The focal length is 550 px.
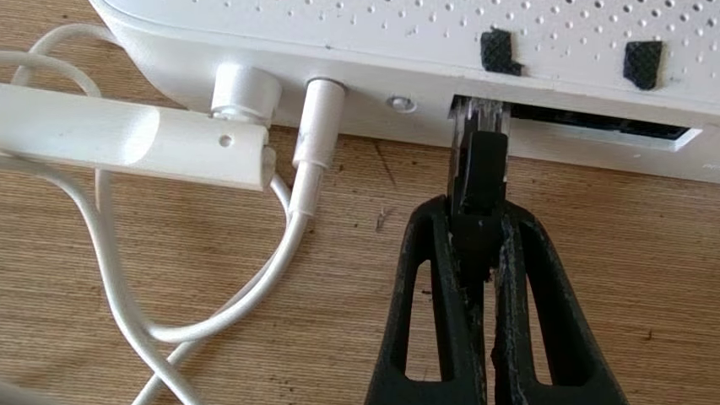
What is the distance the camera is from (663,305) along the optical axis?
13.1cm

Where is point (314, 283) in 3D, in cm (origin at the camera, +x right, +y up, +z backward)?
(-1.1, -2.0, -13.6)

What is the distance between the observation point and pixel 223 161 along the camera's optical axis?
11.8 centimetres

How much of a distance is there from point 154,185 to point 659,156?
0.127 meters

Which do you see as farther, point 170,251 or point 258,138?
point 170,251

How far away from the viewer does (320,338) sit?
132mm

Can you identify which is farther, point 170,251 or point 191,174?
point 170,251

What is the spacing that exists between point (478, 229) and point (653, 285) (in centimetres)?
5.8

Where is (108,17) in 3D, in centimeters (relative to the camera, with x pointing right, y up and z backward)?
(-5.1, 3.7, -12.2)

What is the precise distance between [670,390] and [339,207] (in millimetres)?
94

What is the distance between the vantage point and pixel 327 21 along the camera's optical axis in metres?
0.117

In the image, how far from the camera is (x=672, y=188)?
14.1 centimetres

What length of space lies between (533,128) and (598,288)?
0.144 feet

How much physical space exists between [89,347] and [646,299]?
0.136 m

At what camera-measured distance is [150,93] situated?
0.155 m

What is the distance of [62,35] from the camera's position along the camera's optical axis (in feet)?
0.522

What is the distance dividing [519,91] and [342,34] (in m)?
0.039

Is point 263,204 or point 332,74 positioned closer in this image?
point 332,74

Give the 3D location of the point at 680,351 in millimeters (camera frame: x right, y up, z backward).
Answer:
(80, -37, -127)

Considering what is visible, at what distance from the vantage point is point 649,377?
0.125m

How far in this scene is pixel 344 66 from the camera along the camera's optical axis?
0.118 meters
